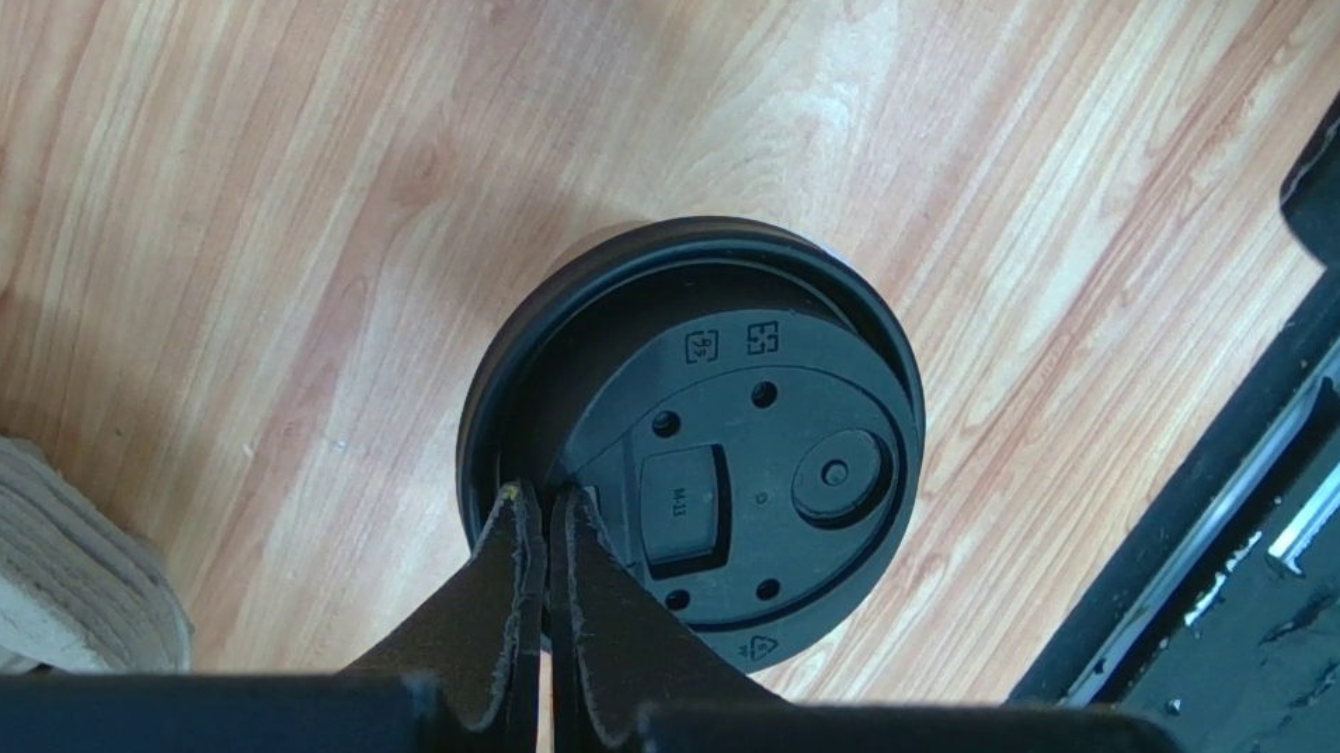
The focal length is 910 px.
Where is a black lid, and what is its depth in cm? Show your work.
Pixel: (720, 494)
Endpoints: (505, 325), (906, 516)
Size in the image = sqrt((906 - 505)^2 + (516 - 325)^2) = 444 px
Real size: about 7.8 cm
Distance from the camera = focal length * real size / size in the image = 910 * 7.8 / 444 = 16.0 cm
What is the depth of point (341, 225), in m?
0.255
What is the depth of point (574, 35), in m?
0.243
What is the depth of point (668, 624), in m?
0.090
